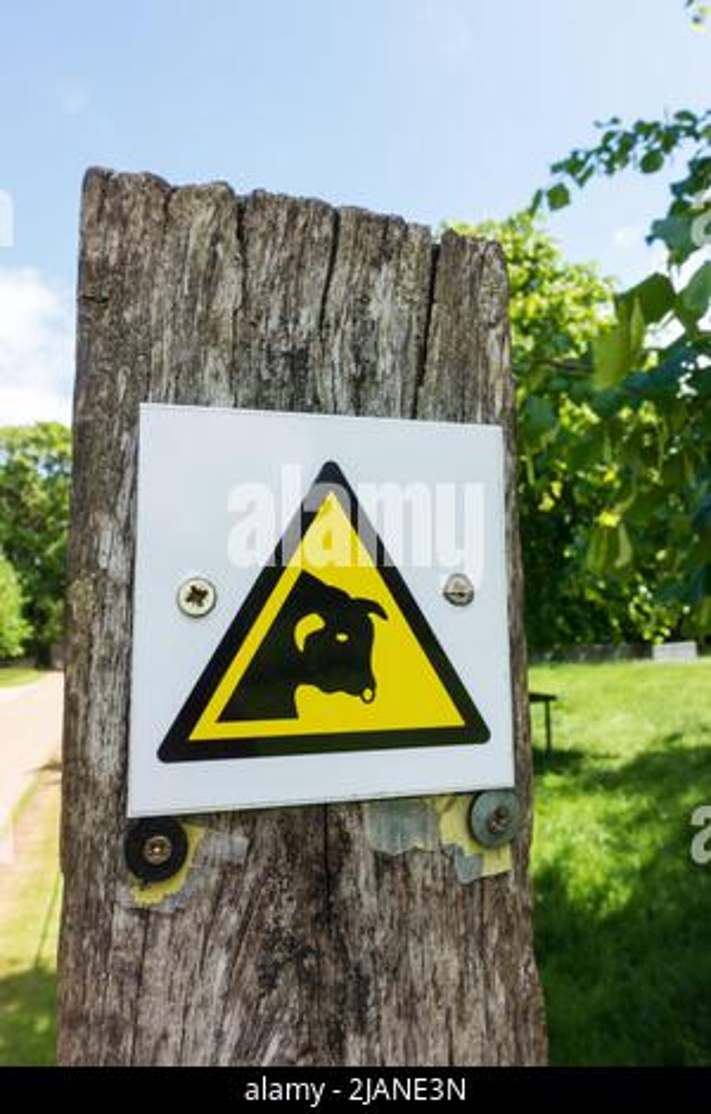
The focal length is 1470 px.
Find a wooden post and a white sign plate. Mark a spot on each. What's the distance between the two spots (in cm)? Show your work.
Wooden post: at (302, 868), depth ≈ 38.2 cm
White sign plate: at (314, 610), depth ≈ 38.3 cm
Difference in the image plane ≈ 6.7 cm
Depth difference = 38.3 - 38.2 = 0.1 cm
Total distance = √(difference in the image plane² + depth difference²) = √(6.7² + 0.1²) = 6.7 cm
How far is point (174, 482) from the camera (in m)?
0.383
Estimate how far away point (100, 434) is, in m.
0.385
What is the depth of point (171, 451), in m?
0.384
